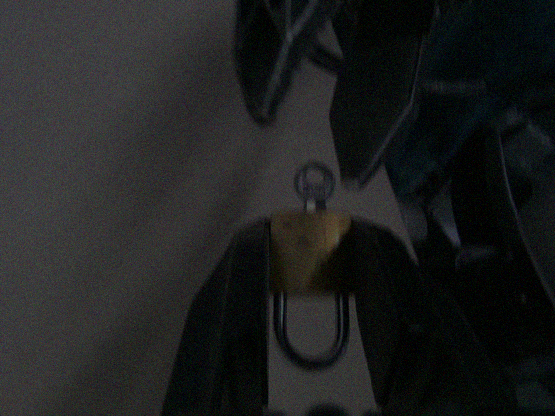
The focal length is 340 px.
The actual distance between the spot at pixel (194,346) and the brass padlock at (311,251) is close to 0.04 meters.
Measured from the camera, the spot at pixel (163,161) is 0.20 meters away.
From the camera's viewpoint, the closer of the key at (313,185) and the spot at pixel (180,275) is the key at (313,185).
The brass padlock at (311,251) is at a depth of 0.09 meters.
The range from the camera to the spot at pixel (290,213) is 0.09 meters.
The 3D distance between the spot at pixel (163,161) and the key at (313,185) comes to 0.13 meters.
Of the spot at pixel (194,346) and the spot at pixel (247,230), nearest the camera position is the spot at pixel (194,346).
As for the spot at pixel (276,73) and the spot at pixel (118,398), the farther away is the spot at pixel (118,398).
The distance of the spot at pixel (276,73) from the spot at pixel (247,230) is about 0.04 meters.
